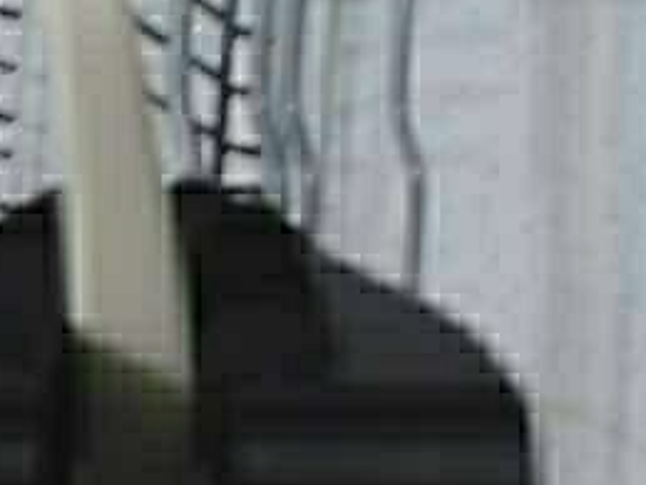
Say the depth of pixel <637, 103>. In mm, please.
474 mm.
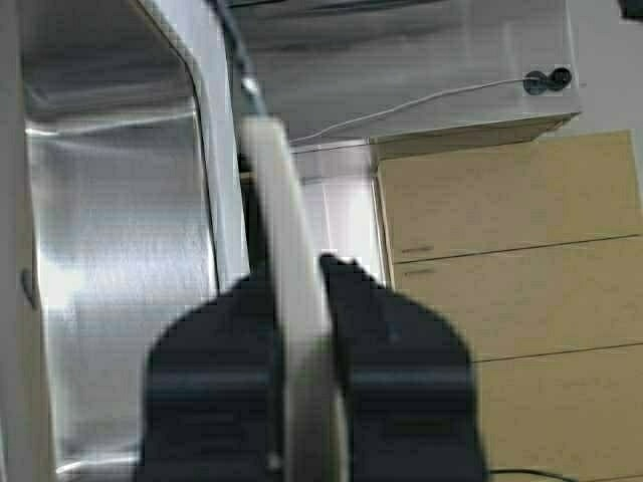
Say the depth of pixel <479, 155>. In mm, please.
1889 mm.
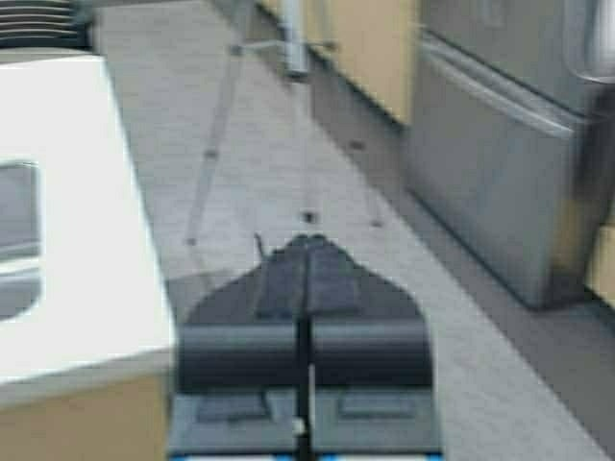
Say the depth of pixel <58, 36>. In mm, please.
1992 mm.
